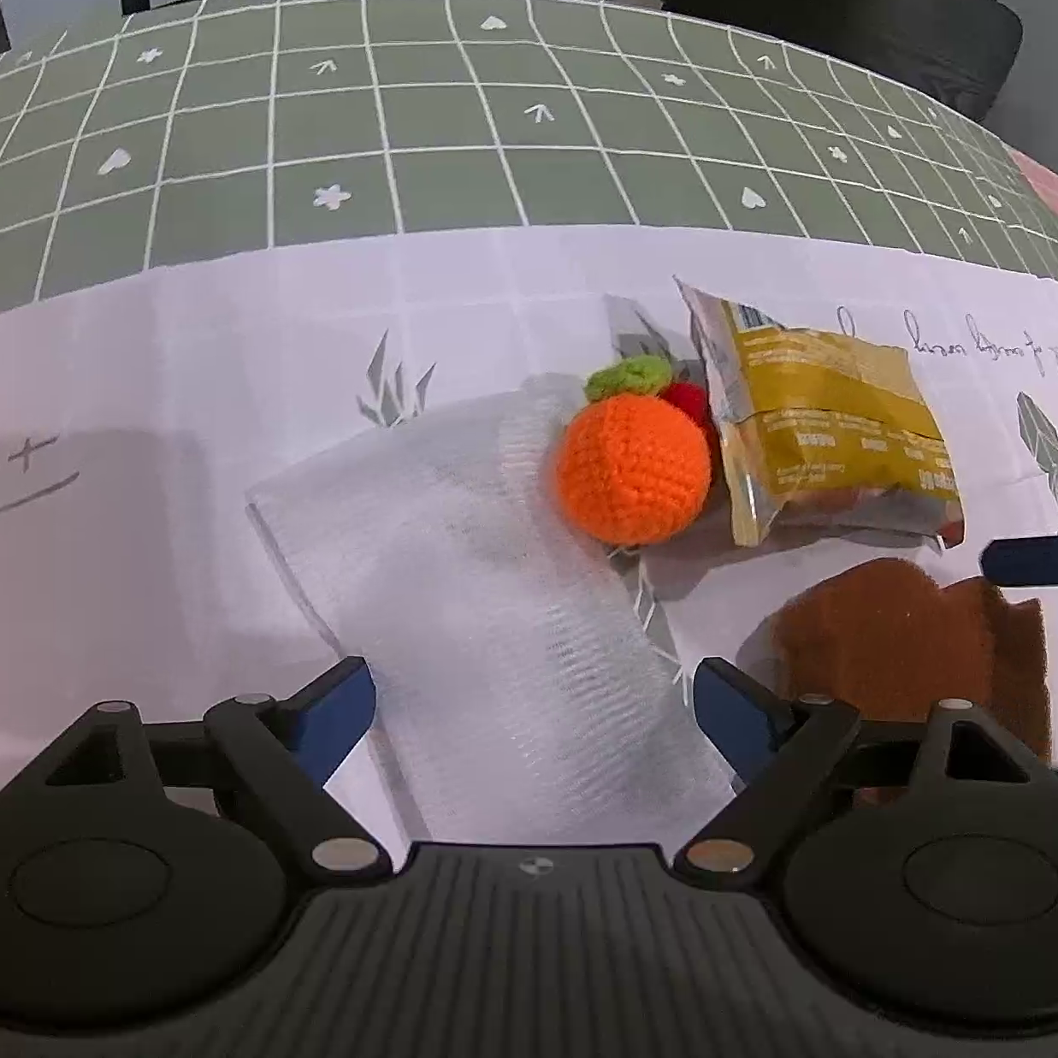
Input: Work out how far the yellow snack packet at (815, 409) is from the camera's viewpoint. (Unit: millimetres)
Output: 174 mm or so.
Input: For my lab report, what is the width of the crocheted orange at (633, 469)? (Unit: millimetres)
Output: 42 mm wide.
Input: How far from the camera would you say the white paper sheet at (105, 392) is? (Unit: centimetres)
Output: About 16.4 cm from the camera.
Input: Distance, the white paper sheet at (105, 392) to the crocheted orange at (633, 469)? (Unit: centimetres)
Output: Straight line: 16.1 cm.
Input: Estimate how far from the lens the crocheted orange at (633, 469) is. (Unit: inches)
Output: Estimated at 6.1 in.
